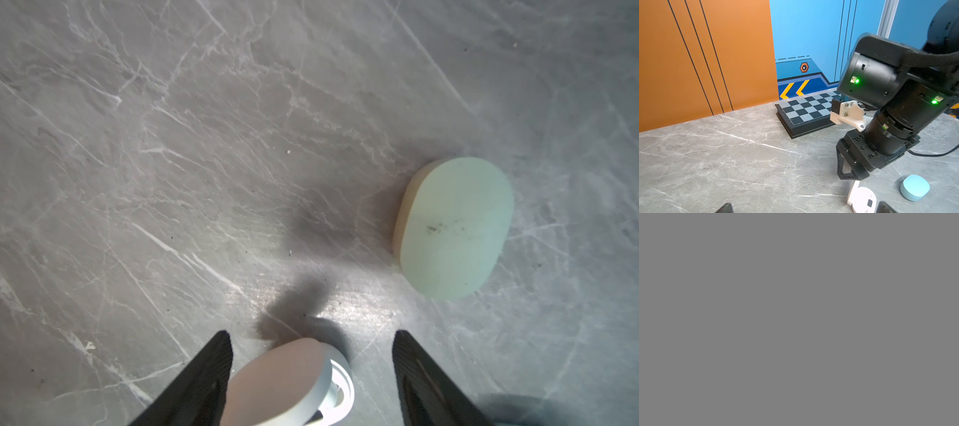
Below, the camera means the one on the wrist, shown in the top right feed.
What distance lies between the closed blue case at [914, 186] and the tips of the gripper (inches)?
12.6 inches

